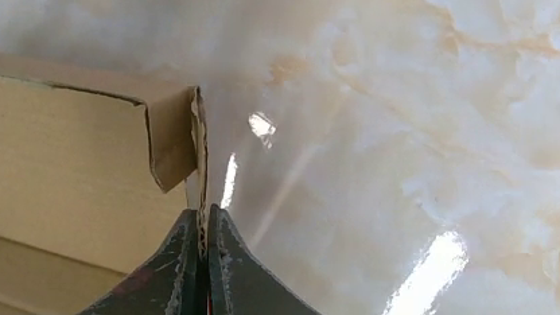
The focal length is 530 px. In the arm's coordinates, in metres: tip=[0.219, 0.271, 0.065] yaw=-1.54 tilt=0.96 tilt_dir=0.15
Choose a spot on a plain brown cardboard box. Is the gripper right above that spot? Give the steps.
Plain brown cardboard box: at (8, 191)
Spot straight below the gripper: (231, 213)
Offset right in the image: about -0.080 m
Offset up in the image: about 0.008 m
Image right, in the arm's axes = (cos(yaw), sin(yaw)) = (cos(-1.54), sin(-1.54)) = (0.031, -1.000)
Image up, in the arm's axes = (-sin(yaw), cos(yaw)) = (1.000, 0.031)
Move = offset right * image right + offset up * image up = -0.080 * (0.031, -1.000) + 0.008 * (1.000, 0.031) = (0.006, 0.080) m
Target = tip + move = (0.219, 0.271) + (0.006, 0.080) = (0.225, 0.351) m
Distance to move = sqrt(0.006^2 + 0.080^2) = 0.080 m
Lined up (within 0.02 m)? 0.080 >= 0.02, so no
